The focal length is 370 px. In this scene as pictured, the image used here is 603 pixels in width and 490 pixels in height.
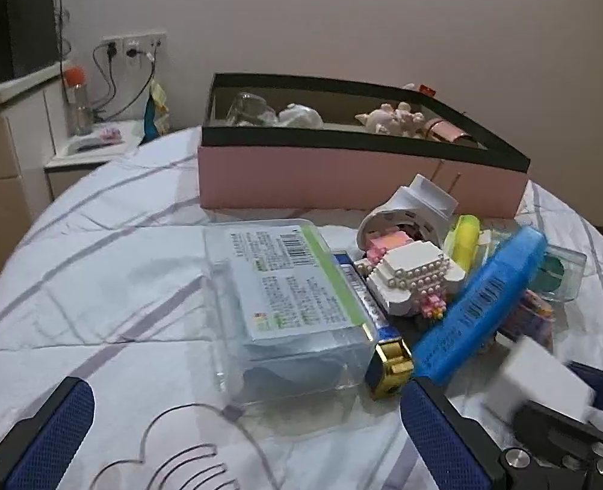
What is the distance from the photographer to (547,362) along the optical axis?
13.2 cm

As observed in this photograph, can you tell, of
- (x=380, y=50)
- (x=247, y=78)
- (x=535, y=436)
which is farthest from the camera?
(x=380, y=50)

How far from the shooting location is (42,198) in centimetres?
93.3

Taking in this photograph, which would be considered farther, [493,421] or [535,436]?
[493,421]

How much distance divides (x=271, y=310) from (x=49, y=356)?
0.10 meters

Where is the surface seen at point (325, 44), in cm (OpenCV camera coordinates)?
(11.3, -74.9, 125.0)

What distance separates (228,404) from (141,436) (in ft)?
0.12

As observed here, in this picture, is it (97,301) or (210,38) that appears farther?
(210,38)

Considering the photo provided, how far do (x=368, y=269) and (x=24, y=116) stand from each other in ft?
3.52

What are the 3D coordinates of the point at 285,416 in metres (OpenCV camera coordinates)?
(-0.005, 0.064, 0.130)

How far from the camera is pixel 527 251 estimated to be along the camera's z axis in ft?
0.52

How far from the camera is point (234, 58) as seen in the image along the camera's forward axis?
1.22 m

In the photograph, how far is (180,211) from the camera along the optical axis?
242 millimetres

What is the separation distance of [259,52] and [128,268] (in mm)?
1267

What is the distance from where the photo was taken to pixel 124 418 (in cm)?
11.6

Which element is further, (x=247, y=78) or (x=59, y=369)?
(x=247, y=78)

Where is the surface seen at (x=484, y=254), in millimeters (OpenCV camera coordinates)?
(132, 4, 244)

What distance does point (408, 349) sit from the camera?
0.14m

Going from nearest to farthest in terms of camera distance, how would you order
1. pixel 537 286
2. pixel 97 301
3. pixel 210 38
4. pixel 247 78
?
pixel 97 301, pixel 537 286, pixel 247 78, pixel 210 38

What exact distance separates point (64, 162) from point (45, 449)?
115.2 centimetres

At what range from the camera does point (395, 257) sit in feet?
0.55

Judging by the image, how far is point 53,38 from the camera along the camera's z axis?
0.94 metres

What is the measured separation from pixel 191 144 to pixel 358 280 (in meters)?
0.25
